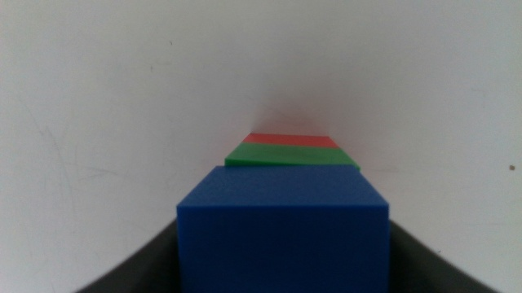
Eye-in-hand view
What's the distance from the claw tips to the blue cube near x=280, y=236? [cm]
About 2.0cm from the blue cube near x=280, y=236.
